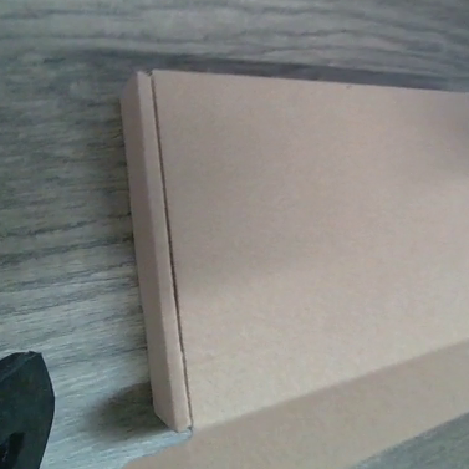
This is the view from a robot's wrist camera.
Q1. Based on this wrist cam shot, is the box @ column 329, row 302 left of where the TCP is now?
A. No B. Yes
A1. A

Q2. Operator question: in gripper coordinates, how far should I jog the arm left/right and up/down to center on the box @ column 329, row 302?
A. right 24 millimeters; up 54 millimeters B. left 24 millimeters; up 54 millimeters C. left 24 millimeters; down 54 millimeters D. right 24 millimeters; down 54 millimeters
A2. D

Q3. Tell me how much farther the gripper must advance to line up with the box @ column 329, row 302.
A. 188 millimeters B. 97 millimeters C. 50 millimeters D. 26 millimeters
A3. B

